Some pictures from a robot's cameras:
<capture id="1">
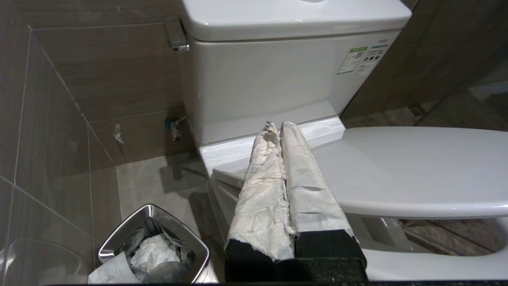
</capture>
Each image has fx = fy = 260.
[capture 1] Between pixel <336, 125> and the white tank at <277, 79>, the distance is 0.30 metres.
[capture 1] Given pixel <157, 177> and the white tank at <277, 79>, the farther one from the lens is pixel <157, 177>.
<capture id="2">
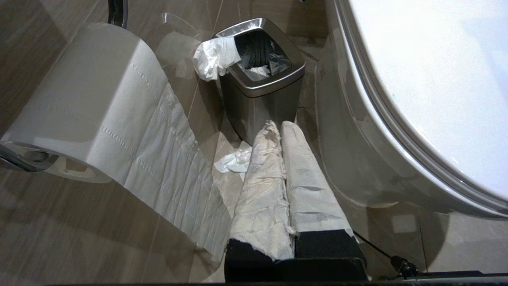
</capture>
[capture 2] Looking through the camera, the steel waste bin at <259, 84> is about 0.59 metres away.
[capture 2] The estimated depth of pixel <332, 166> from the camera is 0.70 metres.
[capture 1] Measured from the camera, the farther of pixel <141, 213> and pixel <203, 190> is pixel <203, 190>.
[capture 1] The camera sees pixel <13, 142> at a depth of 0.37 metres.
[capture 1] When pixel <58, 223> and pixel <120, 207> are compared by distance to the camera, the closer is pixel <58, 223>.
